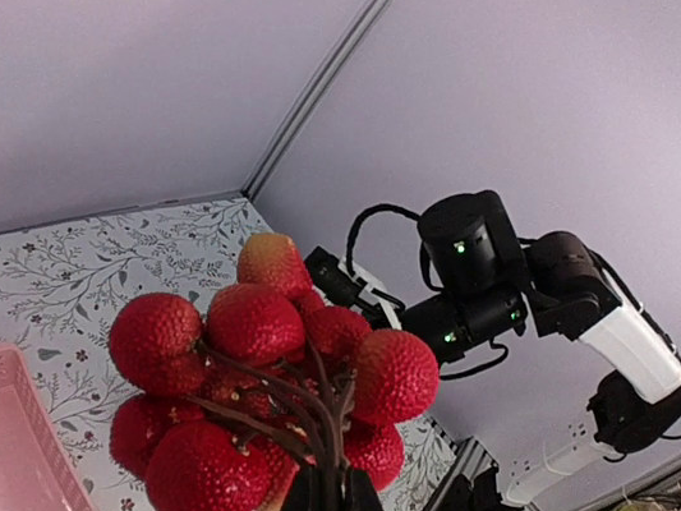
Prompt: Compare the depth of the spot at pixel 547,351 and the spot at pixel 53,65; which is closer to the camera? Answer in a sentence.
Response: It's the spot at pixel 53,65.

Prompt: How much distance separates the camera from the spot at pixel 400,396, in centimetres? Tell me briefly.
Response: About 14.4 cm from the camera.

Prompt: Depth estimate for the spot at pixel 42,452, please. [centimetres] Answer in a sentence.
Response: It's 36.9 cm away.

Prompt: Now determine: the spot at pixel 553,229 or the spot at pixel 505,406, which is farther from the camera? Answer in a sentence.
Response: The spot at pixel 505,406 is more distant.

